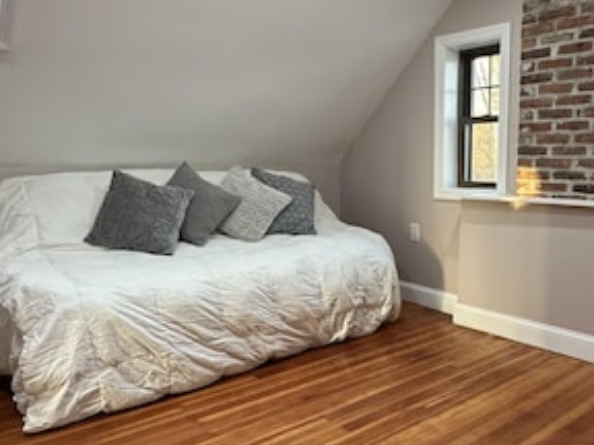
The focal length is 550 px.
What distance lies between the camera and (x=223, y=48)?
132 inches

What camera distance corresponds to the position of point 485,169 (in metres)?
3.71

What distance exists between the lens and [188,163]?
398 centimetres

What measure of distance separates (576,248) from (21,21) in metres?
3.01

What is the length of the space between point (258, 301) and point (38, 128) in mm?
1612

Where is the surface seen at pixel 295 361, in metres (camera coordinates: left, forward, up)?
(-0.02, 3.04, -0.76)

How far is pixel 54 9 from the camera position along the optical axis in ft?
9.13

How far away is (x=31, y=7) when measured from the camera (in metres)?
2.74

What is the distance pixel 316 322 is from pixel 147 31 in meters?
1.83

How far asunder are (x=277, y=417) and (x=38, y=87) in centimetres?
212

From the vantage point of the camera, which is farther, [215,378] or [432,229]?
[432,229]

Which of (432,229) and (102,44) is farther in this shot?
(432,229)

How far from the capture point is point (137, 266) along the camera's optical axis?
9.22 ft

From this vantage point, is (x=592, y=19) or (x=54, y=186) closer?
(x=592, y=19)

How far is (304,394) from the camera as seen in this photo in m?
2.60

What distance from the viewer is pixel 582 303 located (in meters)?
2.80

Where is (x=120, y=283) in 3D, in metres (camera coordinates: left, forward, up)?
(0.76, 2.59, -0.27)

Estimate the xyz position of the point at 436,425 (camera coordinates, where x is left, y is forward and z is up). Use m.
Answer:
(-0.59, 2.21, -0.84)

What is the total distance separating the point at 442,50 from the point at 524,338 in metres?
2.04

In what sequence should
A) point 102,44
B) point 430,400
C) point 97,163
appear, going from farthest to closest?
point 97,163
point 102,44
point 430,400

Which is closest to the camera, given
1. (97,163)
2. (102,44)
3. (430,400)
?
(430,400)

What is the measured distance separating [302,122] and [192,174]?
0.98 metres

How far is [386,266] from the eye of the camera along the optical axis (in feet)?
11.4
